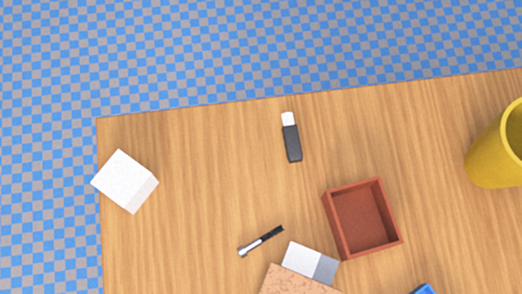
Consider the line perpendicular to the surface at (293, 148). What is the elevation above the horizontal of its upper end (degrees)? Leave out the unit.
90
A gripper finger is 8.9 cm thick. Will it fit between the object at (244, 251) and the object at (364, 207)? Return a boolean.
false
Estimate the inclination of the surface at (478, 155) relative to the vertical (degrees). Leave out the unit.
7
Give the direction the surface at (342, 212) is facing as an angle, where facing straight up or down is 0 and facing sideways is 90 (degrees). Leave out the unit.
0
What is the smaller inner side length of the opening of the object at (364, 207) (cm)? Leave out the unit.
5.1
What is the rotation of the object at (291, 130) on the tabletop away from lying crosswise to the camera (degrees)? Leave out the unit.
80
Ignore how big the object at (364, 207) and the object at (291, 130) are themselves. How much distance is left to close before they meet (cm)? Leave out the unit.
4.4
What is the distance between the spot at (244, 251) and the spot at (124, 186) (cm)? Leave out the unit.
13.6
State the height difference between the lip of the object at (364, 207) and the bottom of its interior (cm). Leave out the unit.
3.6
